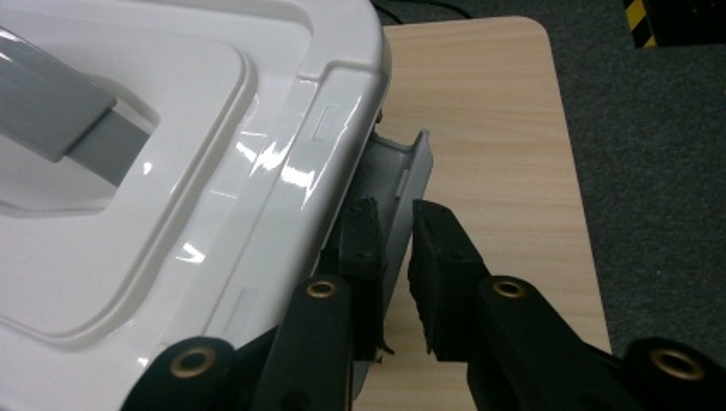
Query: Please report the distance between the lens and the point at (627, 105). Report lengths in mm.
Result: 985 millimeters
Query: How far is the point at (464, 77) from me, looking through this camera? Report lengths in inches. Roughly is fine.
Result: 11 inches
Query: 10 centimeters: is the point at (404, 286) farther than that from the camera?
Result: yes
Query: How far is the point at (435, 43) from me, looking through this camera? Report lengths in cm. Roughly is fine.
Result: 30 centimeters
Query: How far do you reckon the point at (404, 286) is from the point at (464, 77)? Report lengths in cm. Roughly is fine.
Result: 16 centimeters
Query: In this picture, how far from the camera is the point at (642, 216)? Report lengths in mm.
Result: 854 millimeters
